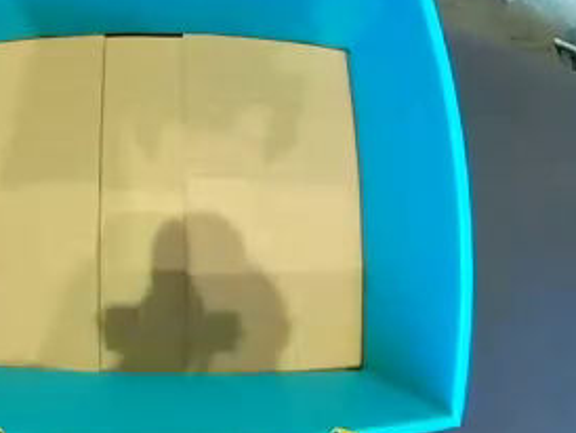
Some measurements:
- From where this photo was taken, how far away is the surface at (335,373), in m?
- Looks like 0.337 m.
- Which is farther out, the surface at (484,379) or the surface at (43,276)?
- The surface at (484,379).
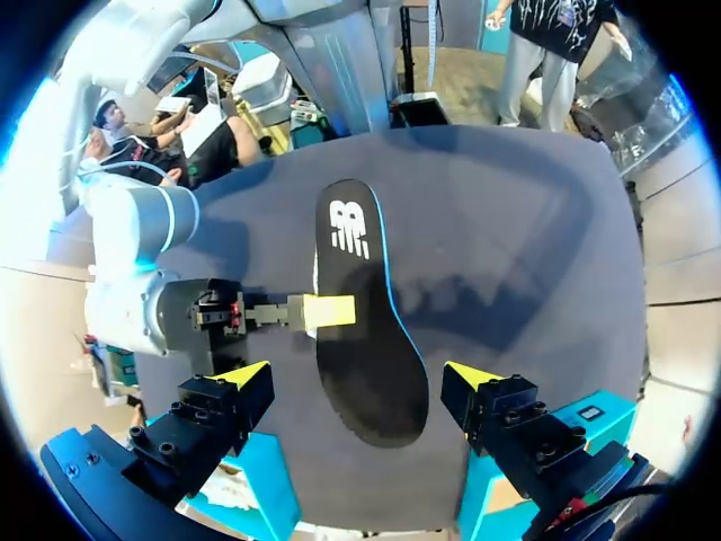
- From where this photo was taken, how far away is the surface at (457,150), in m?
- Looks like 0.414 m.
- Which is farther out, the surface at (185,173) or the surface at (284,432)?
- The surface at (185,173).
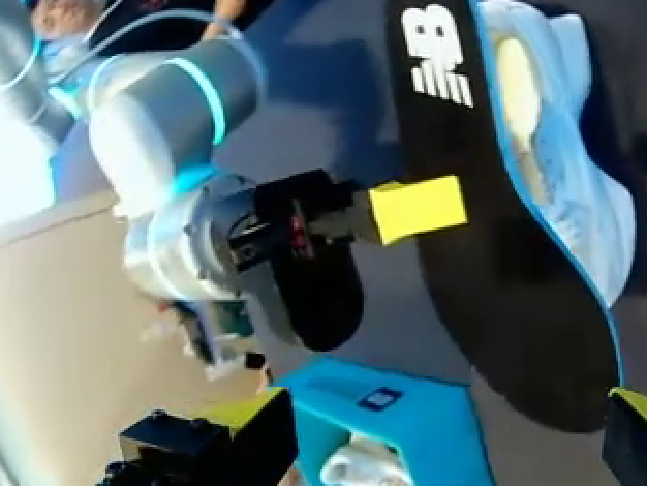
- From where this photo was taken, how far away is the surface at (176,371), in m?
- Looks like 2.388 m.
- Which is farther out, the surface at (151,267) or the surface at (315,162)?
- The surface at (315,162).
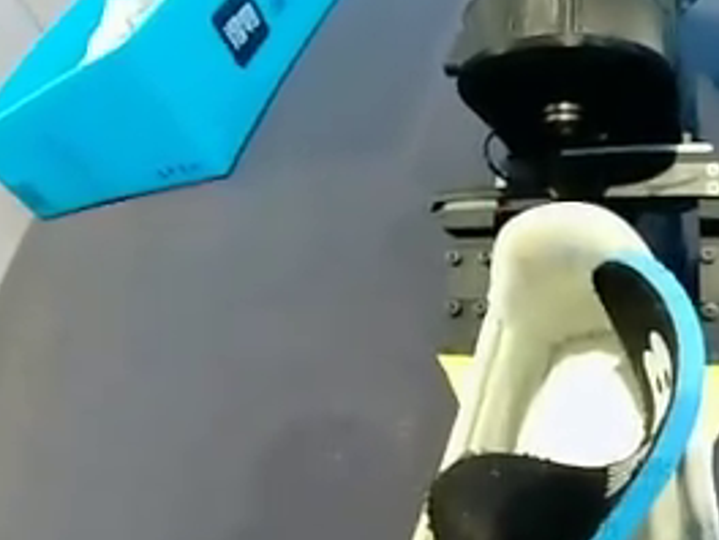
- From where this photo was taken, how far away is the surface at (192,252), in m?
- Looks like 0.408 m.
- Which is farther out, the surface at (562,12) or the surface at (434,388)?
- The surface at (434,388).
